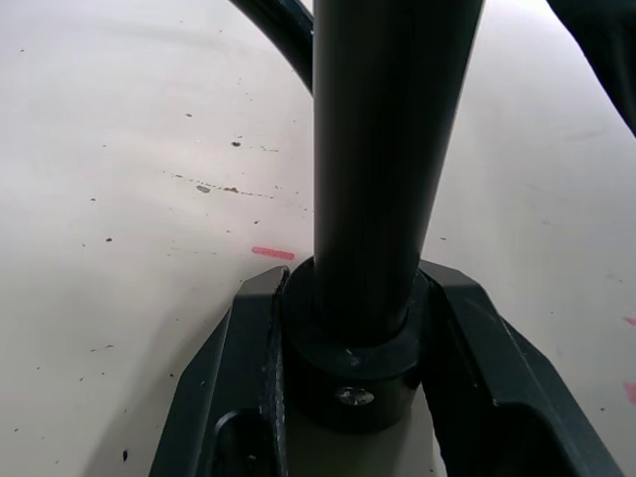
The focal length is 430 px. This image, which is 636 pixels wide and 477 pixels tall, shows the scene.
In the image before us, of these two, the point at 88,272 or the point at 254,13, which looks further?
the point at 88,272

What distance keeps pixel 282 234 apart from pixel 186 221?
2.7cm

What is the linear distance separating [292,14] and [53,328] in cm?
8.5

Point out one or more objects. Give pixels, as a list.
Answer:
- hand pump (388, 135)

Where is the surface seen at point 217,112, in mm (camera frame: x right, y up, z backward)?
(-36, 45, -151)

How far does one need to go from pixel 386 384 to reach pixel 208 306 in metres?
0.052

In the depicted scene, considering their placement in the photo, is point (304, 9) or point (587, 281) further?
point (587, 281)

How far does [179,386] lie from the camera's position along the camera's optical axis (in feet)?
0.207

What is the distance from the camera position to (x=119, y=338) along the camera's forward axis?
9.5cm

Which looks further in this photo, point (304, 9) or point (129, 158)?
point (129, 158)

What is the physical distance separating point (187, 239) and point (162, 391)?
4.1 cm

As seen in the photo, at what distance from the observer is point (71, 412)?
3.35 inches

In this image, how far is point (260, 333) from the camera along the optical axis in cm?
6.7

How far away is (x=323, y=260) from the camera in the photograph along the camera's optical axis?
6.5cm

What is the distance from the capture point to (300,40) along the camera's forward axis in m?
0.069

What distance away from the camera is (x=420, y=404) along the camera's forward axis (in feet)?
0.291

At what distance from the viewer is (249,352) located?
0.064 meters

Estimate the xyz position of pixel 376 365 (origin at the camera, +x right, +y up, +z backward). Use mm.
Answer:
(9, -20, -69)
